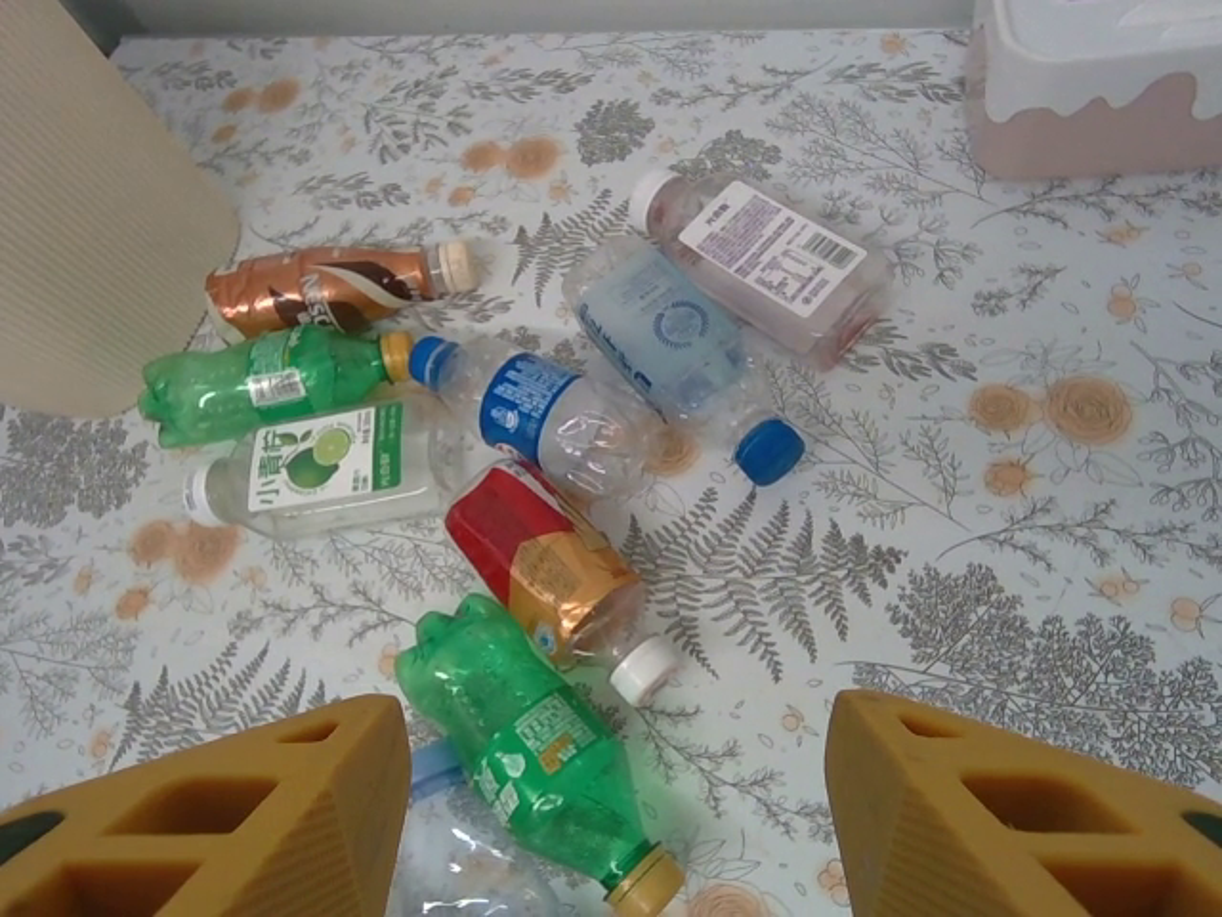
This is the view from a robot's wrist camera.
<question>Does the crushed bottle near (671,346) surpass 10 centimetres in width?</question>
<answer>no</answer>
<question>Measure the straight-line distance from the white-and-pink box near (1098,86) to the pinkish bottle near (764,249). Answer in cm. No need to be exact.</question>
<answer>Roughly 18 centimetres in a straight line.</answer>
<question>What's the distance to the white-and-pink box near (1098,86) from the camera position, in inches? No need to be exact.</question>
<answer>Roughly 15 inches from the viewpoint.</answer>
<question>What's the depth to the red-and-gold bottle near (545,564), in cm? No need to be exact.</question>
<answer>Its depth is about 35 centimetres.</answer>
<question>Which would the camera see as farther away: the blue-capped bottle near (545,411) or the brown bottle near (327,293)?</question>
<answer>the brown bottle</answer>
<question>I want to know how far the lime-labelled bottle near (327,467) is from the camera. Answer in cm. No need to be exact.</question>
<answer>Looks like 42 centimetres.</answer>
